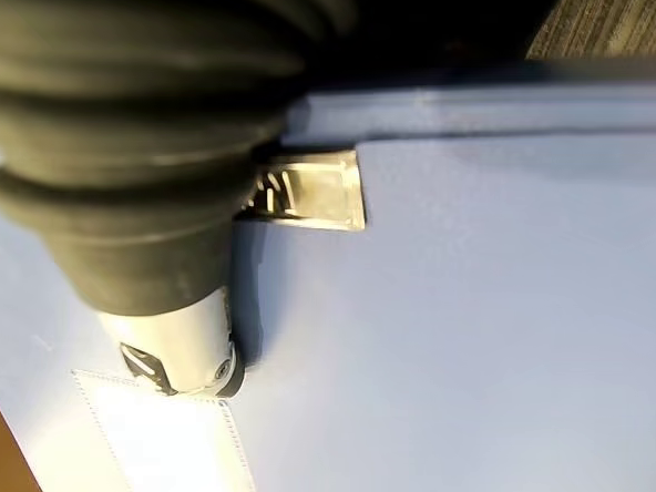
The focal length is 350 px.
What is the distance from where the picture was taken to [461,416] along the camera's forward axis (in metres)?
0.111

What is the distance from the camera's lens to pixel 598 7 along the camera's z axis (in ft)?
1.718

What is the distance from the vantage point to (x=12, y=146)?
9.5cm

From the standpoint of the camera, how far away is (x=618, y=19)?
1.697 feet

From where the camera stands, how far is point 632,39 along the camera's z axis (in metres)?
0.518
